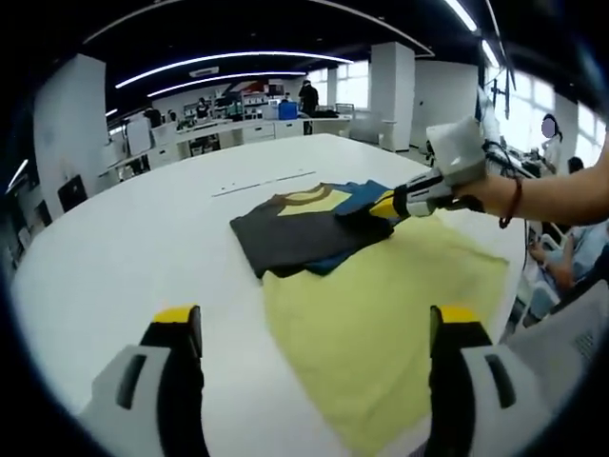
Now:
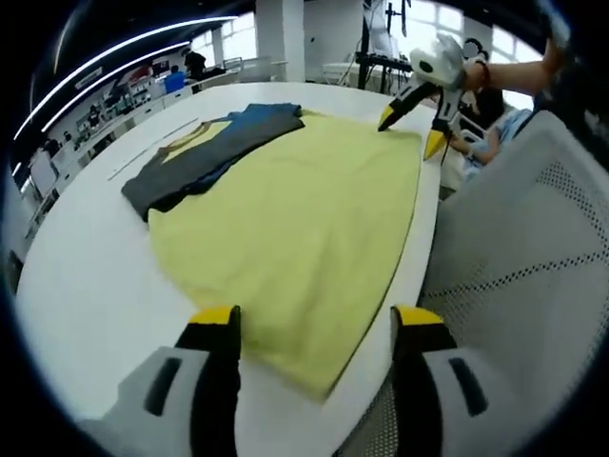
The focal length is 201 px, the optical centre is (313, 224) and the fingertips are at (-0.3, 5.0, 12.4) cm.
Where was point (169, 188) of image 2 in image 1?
[288, 255]
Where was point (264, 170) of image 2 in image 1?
[379, 274]
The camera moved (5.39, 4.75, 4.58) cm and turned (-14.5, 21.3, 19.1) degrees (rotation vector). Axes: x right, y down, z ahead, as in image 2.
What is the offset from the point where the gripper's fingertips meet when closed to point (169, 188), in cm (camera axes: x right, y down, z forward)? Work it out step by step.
Match in image 1: (288, 255)
Lens distortion: too large to triangulate
Depth by eye ≈ 20.1 cm
Right of the camera ≈ -18.0 cm
Down from the camera ≈ -4.5 cm
From the fingertips = (right, down, depth) - fingertips = (-18.0, -4.5, 20.1) - (-0.3, 5.0, 12.4) = (-17.7, -9.5, 7.7) cm
Between the fingers? no
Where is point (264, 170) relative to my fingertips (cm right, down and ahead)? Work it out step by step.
Match in image 1: (379, 274)
Lens distortion: too large to triangulate
Depth by eye ≈ 22.8 cm
Right of the camera ≈ -5.9 cm
Down from the camera ≈ -6.3 cm
From the fingertips = (right, down, depth) - fingertips = (-5.9, -6.3, 22.8) - (-0.3, 5.0, 12.4) = (-5.6, -11.3, 10.4) cm
Between the fingers? no
